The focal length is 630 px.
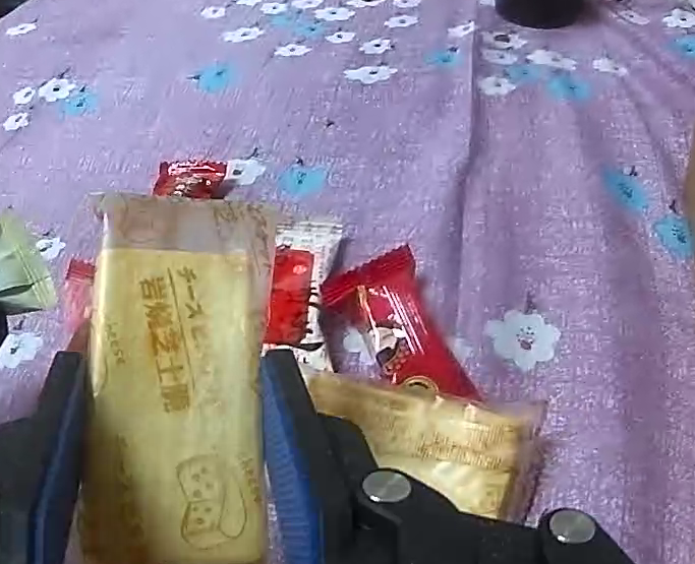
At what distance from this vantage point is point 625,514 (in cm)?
16.1

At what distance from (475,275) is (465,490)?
0.294 feet

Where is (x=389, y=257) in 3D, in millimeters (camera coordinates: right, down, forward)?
(15, -8, 218)

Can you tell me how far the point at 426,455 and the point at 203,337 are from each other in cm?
7.4

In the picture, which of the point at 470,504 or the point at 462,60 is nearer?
the point at 470,504

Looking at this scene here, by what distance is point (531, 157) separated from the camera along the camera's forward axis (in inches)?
10.45

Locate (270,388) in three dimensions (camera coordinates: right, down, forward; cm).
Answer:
(-1.3, 1.9, 11.2)

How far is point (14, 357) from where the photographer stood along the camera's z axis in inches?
8.43

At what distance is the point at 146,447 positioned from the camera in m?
0.109

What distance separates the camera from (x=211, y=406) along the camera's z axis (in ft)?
0.378

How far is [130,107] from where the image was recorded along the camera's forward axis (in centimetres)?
32.7

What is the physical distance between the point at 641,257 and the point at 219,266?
0.568ft

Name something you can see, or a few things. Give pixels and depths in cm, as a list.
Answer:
- desk [383,130]: 29.0 cm
- yellow biscuit pack [173,386]: 11.4 cm

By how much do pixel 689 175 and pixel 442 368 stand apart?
141 millimetres

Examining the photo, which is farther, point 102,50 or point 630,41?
point 102,50

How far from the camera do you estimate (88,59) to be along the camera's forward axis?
1.210 feet

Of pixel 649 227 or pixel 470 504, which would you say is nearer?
pixel 470 504

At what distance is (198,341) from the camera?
119 mm
